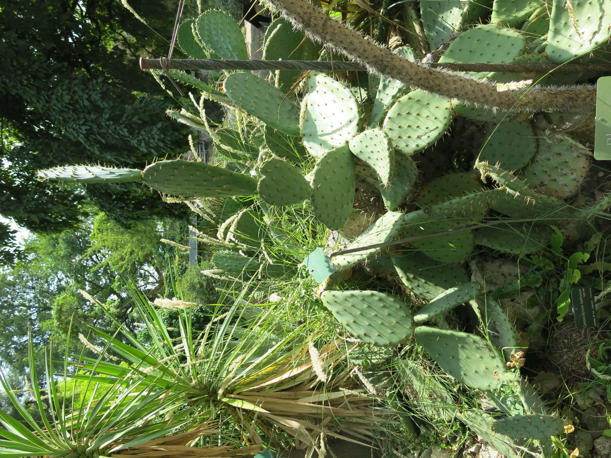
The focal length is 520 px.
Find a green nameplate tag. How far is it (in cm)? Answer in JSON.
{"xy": [584, 308], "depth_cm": 139.9}
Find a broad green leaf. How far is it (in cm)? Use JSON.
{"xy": [242, 404], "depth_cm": 153.6}
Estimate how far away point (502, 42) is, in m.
1.356
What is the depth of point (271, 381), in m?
1.729
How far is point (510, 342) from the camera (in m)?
1.379
